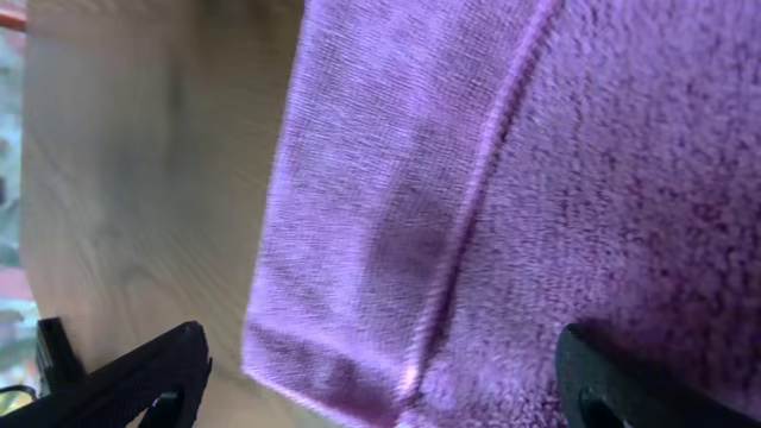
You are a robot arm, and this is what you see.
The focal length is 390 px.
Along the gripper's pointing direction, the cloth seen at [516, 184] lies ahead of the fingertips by 2.6 centimeters.
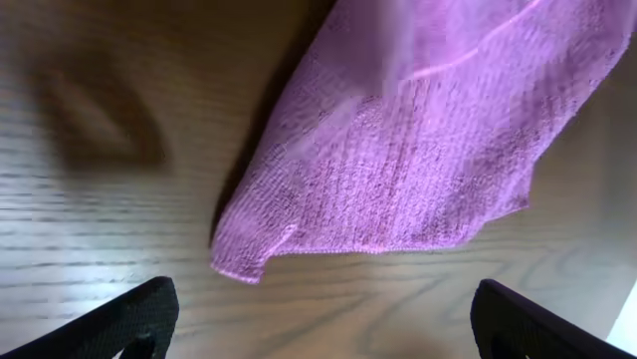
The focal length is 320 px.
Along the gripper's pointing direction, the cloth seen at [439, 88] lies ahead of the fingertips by 11.3 centimeters.
